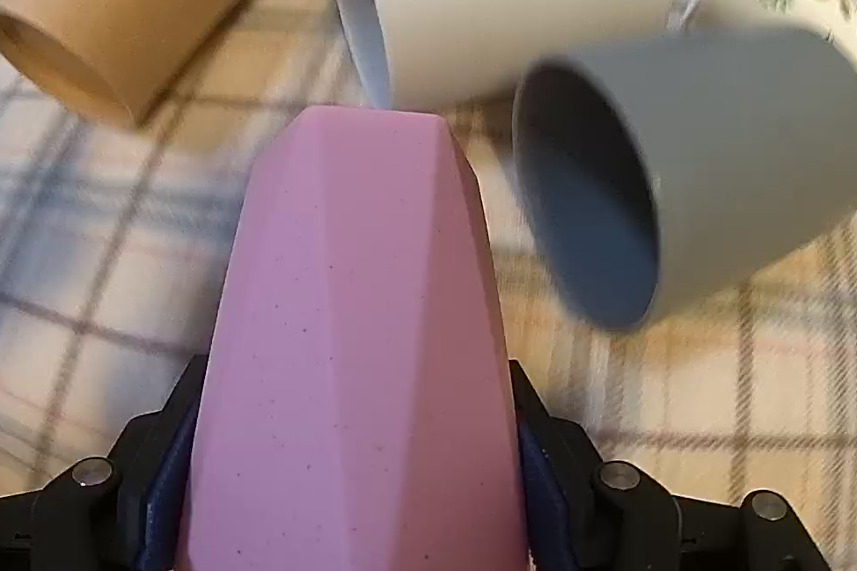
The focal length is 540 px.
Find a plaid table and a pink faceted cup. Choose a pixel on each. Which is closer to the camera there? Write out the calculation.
Plaid table: pixel (3, 270), depth ≈ 17.2 cm
Pink faceted cup: pixel (356, 366), depth ≈ 8.2 cm
Depths: 8.2 < 17.2
Closer to the camera: pink faceted cup
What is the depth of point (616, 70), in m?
0.10
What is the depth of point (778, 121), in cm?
9.5
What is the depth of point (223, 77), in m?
0.20
